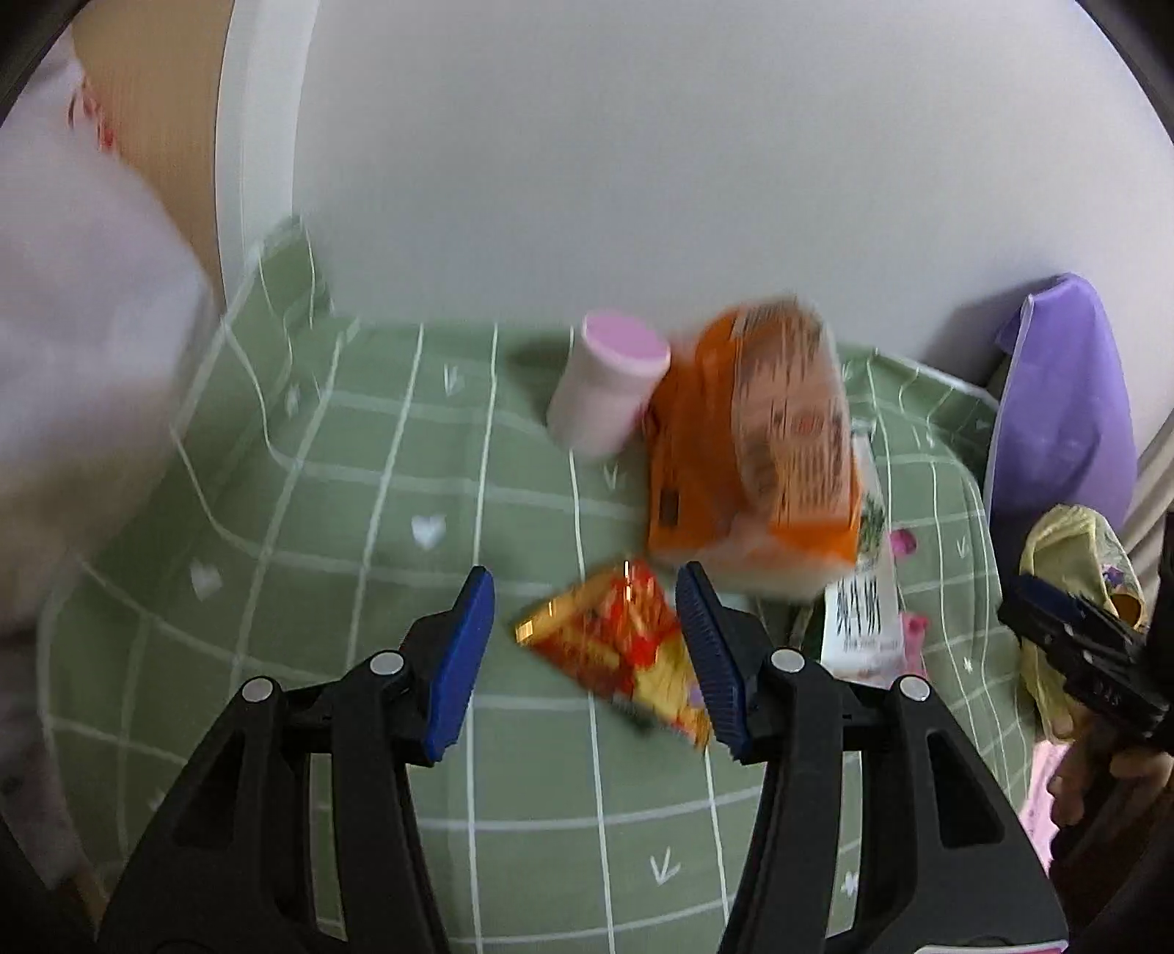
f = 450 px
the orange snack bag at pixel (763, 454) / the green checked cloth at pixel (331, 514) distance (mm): 183
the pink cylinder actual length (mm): 79
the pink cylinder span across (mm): 47
